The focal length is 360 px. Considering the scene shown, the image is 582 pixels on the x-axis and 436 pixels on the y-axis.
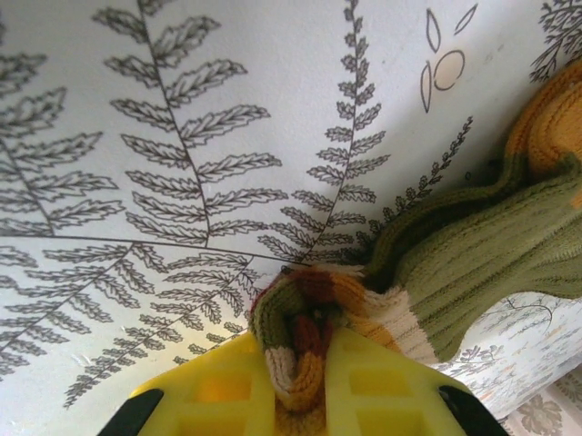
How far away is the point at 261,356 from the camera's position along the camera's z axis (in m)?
0.075

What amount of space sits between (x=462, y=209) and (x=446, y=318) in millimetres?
37

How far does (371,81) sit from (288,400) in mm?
61

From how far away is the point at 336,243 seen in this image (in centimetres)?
8.6

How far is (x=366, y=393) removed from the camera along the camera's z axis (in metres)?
0.071

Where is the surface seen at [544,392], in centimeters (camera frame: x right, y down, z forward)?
(41.4, 28.9, 58.1)

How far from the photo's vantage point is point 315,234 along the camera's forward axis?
0.080 meters

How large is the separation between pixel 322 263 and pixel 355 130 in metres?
0.036

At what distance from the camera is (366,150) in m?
0.070

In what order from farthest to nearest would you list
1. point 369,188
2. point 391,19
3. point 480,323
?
1. point 480,323
2. point 369,188
3. point 391,19

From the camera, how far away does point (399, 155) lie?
0.247 feet

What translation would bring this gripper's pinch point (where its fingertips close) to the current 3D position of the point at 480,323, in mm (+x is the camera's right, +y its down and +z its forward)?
(94, 20, 87)

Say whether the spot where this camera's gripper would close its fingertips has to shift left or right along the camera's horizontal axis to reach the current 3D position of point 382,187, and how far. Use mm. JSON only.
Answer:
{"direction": "right", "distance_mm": 18}

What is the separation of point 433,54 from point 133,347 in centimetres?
8.6

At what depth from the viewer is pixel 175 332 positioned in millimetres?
82

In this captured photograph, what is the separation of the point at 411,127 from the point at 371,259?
3.9 centimetres

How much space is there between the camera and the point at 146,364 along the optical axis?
0.085 m

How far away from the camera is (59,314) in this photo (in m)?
0.064

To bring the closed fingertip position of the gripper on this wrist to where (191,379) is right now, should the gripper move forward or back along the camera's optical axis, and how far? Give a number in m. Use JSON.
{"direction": "back", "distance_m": 0.024}

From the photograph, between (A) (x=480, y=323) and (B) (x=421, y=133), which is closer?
(B) (x=421, y=133)

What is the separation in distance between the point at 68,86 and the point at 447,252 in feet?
0.265

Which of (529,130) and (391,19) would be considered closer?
(391,19)

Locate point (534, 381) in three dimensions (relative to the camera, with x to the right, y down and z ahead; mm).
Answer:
(300, 204, 438)

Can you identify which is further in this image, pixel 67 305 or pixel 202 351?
pixel 202 351

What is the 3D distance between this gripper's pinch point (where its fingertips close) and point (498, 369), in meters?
0.264

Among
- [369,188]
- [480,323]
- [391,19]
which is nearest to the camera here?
[391,19]

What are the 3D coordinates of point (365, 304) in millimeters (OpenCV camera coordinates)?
(17, 21, 86)
